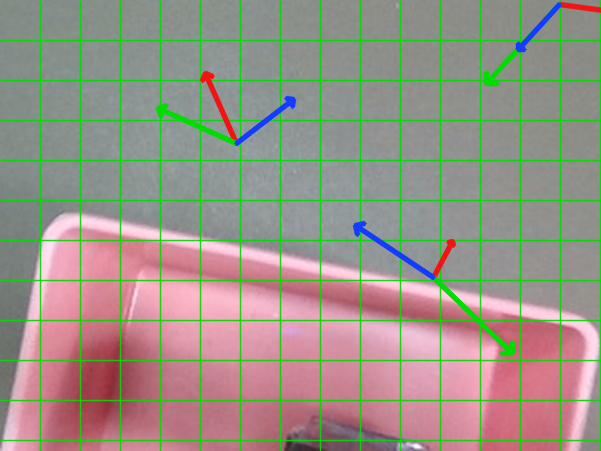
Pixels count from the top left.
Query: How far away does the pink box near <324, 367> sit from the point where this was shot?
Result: The depth is 258 mm.
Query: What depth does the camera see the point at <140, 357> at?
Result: Around 260 mm.
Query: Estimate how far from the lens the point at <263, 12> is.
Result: It's 270 mm away.
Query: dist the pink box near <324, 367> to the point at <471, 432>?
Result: Close to 56 mm.
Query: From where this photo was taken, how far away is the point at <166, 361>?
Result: I'd say 260 mm.
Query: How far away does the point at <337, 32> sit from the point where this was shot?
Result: Maybe 269 mm.
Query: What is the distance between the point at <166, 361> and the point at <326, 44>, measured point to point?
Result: approx 121 mm
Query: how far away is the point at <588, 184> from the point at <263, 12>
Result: Straight line: 129 mm.
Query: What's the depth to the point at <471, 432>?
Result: That's 256 mm.
